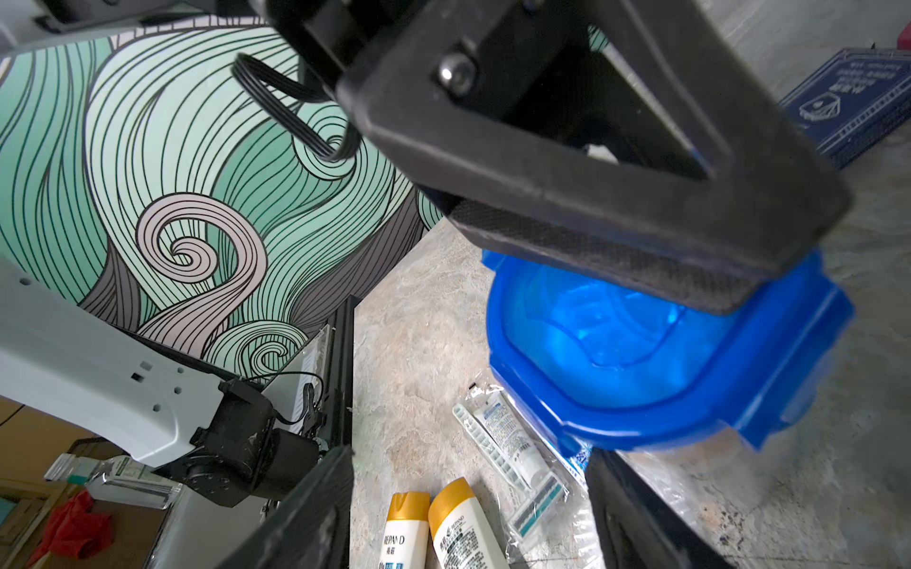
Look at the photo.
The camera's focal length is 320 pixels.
| measured fingertip distance to the razor at [535, 508] | 0.151 m |
